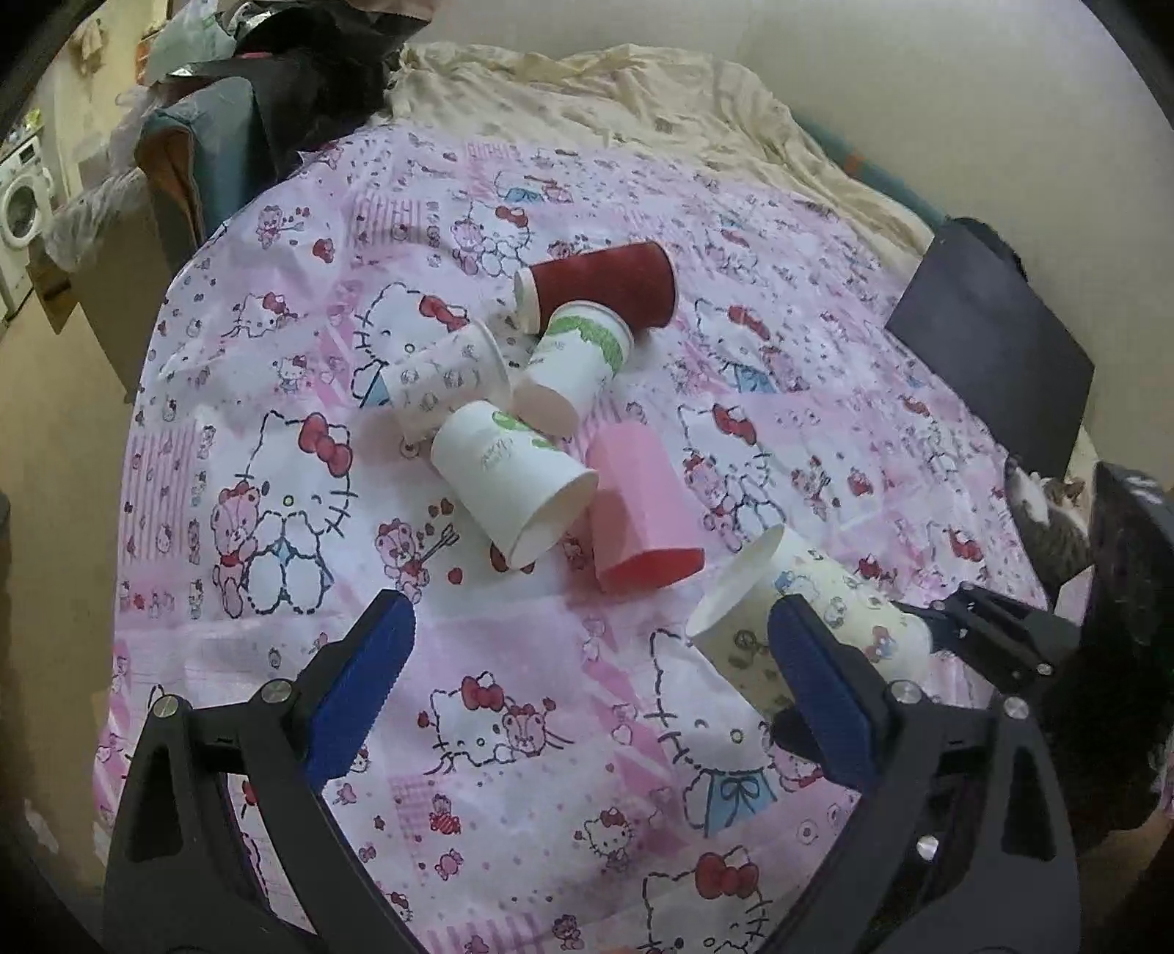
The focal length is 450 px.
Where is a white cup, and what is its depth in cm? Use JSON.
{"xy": [515, 481], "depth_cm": 22.4}
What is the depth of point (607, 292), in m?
0.347
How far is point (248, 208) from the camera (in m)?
0.283
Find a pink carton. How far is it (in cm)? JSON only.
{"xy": [646, 534], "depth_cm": 23.7}
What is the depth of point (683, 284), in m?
0.485
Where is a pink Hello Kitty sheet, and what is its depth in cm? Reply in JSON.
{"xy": [560, 780], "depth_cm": 19.5}
